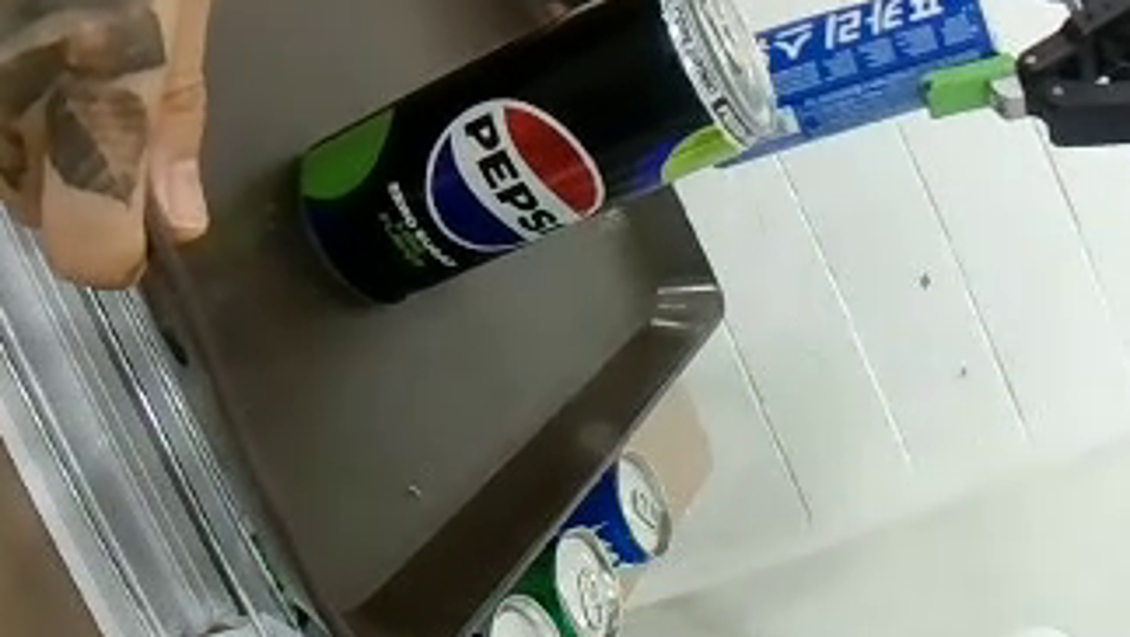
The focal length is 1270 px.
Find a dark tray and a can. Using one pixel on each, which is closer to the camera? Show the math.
Dark tray: pixel (418, 439), depth ≈ 42.4 cm
Can: pixel (551, 127), depth ≈ 35.9 cm
Compare the depths: 35.9 < 42.4
Answer: can
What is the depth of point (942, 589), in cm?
183.4
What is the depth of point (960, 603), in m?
1.82
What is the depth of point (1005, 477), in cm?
175.5
